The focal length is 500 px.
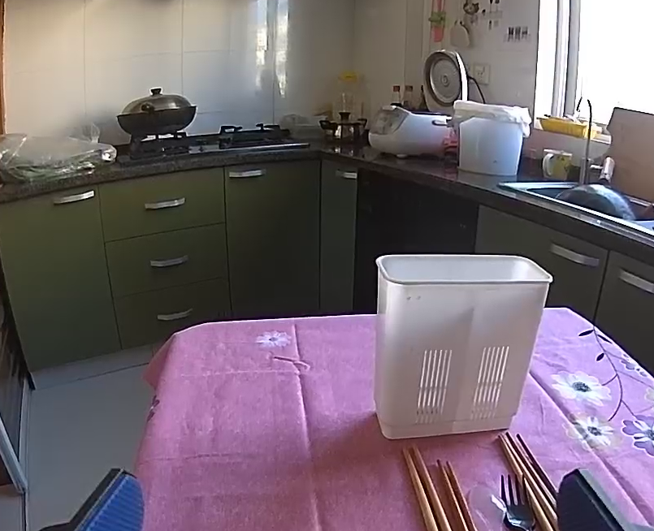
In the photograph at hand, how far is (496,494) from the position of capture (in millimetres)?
361

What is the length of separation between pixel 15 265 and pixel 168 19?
1.274 m

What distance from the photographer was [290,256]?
207.4 centimetres

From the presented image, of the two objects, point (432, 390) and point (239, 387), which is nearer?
point (432, 390)

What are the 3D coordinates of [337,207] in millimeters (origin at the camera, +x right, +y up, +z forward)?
(40, 226, 1932)

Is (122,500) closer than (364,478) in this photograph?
Yes

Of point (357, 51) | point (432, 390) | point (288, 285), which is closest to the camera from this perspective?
point (432, 390)

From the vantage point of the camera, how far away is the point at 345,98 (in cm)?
241.9

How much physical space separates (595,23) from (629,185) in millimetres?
690

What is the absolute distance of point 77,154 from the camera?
5.416 ft

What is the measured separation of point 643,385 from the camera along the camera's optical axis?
1.667 ft

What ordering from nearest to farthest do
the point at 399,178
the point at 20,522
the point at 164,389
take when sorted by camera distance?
the point at 164,389
the point at 20,522
the point at 399,178

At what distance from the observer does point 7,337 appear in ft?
5.037

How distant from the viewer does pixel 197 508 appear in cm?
34.9

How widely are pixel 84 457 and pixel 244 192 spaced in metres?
1.115

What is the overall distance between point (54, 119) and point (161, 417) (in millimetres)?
1958

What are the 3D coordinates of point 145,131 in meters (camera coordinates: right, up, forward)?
(-0.710, 0.545, 1.839)

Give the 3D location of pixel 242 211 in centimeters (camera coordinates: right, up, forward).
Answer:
(-32.5, 21.3, 191.2)

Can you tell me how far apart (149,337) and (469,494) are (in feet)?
5.716

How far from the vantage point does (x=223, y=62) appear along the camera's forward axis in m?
2.218

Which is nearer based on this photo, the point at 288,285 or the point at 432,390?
the point at 432,390

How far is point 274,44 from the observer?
2303 mm

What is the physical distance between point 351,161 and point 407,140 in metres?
0.226
